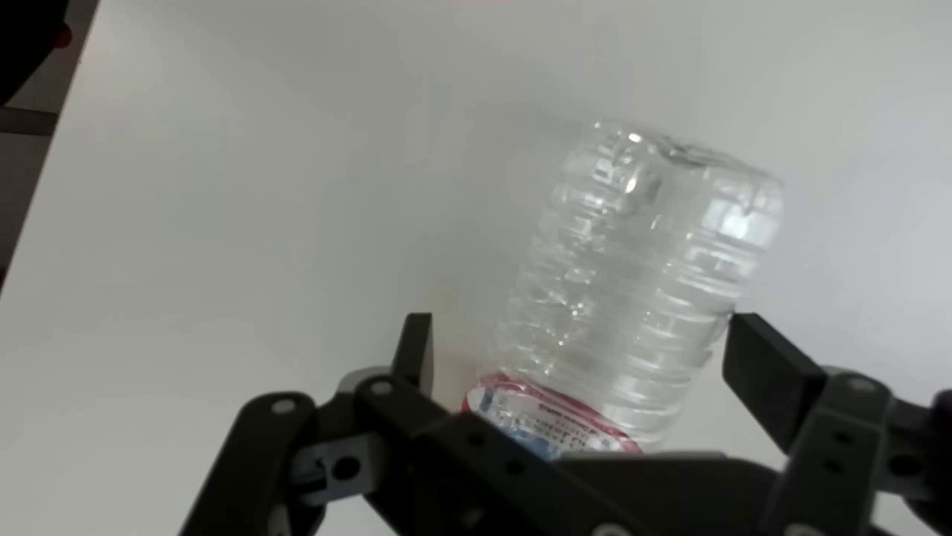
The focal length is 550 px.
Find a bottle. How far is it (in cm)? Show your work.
Pixel: (659, 224)
Edges: (526, 257), (714, 341)
Apparent span = sqrt((714 - 526)**2 + (341 - 257)**2) = 206 px
True span ~ 6.9 cm
Depth = focal length * true span / apparent span = 550 * 6.9 / 206 = 18.4 cm
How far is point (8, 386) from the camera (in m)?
0.234
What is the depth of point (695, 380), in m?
0.205
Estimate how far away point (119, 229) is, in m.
0.214
